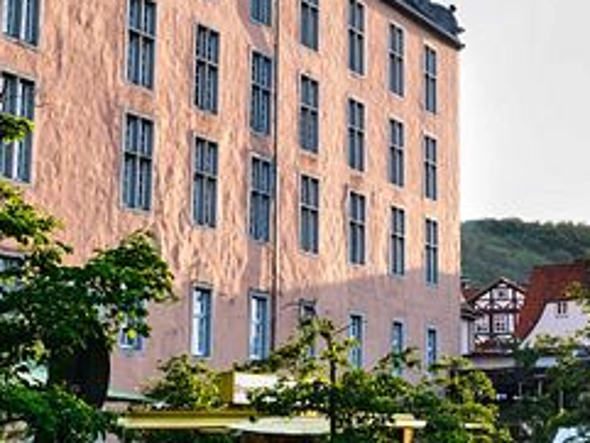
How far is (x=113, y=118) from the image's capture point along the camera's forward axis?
34516 millimetres

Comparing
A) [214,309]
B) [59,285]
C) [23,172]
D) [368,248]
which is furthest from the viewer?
[368,248]

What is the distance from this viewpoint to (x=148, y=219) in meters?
35.5

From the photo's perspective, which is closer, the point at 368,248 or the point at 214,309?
the point at 214,309

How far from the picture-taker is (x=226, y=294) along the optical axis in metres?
38.3

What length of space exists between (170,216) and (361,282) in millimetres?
10185

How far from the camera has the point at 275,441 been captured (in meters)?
23.7

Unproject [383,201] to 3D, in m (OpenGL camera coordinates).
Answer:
(3.11, 0.69, -46.40)

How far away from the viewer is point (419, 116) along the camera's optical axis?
49.6 metres

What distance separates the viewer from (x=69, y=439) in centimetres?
1145

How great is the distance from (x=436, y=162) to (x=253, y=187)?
12578 mm

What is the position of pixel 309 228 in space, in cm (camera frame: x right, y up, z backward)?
(50, -23, -4237)

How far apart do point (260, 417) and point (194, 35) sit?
19127 millimetres

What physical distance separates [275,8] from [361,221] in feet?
26.6

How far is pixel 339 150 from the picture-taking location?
144ft

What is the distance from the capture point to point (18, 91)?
105ft

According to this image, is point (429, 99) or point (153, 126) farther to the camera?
point (429, 99)

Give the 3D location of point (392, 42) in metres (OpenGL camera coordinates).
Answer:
(3.60, 6.55, -48.26)

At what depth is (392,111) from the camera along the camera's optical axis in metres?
47.6

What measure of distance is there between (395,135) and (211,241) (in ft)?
39.8

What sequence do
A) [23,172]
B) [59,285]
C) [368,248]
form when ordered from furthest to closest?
[368,248]
[23,172]
[59,285]

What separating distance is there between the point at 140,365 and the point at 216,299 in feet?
12.4

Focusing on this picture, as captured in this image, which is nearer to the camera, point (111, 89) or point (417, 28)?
point (111, 89)
